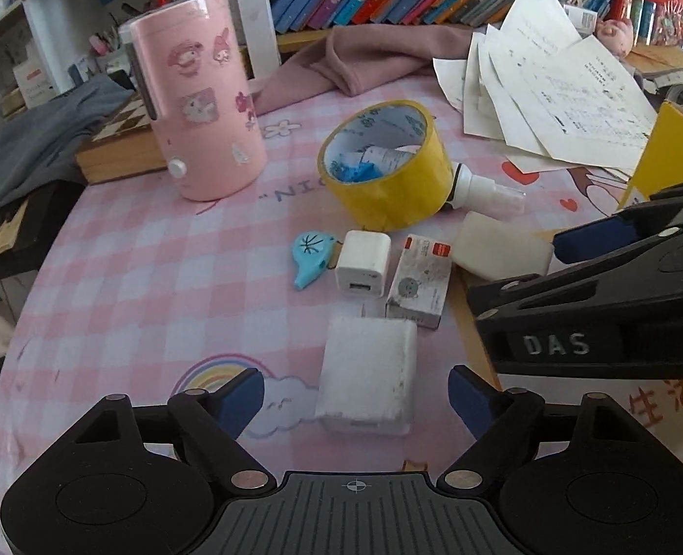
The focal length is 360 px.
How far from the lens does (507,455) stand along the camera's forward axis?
0.211 ft

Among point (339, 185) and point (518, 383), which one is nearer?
point (518, 383)

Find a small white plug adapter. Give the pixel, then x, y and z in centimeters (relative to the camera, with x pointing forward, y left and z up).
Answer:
[362,263], at (20.0, -1.2, 0.8)

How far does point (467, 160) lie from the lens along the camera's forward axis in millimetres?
292

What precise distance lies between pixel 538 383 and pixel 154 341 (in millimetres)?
229

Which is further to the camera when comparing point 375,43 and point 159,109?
point 375,43

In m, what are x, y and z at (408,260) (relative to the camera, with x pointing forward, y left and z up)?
(0.211, -0.039, 0.010)

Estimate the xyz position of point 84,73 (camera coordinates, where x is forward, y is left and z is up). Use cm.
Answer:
(51.1, 52.0, 41.0)

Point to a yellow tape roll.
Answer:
(389, 162)

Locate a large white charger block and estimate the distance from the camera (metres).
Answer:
(367, 374), 0.158 metres

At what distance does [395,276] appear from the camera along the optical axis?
0.206 meters

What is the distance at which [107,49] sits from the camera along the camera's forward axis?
0.499 meters

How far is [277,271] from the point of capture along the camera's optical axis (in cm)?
23.5

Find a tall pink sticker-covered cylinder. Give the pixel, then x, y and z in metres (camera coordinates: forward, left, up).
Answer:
[200,94], at (0.219, 0.100, 0.127)

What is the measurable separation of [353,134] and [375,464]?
0.216m

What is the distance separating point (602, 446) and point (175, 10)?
286mm

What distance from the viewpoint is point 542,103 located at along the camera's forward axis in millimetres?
340

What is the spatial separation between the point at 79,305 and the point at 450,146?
1.134 ft

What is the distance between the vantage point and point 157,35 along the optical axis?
175mm

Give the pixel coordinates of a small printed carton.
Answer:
[420,279]

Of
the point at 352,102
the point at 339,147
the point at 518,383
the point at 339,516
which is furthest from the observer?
the point at 352,102

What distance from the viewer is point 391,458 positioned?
15.7 cm

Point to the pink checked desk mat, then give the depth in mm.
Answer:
[161,266], 250 mm
